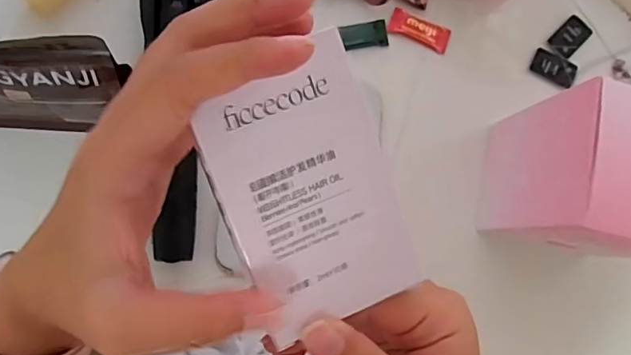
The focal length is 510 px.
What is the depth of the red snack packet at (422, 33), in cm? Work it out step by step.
Edges: (389, 19), (448, 43)
True span ≈ 6.8 cm
Span in pixels = √((448 − 389)² + (43 − 19)²) = 64 px
Depth = focal length × true span ÷ span in pixels = 510 × 6.8 ÷ 64 = 54.2 cm
